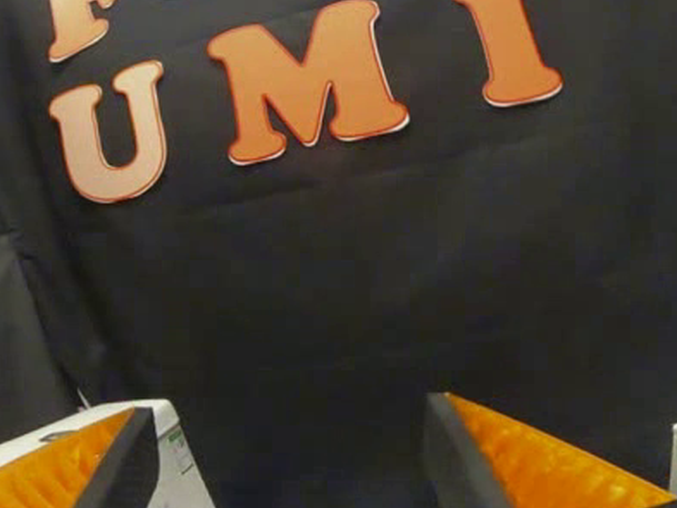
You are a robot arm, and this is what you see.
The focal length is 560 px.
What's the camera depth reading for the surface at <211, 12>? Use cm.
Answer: Around 111.5 cm.
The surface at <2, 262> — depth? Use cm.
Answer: Estimated at 126.5 cm.
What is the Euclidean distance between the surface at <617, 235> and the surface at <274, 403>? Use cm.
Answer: approx 81.7 cm
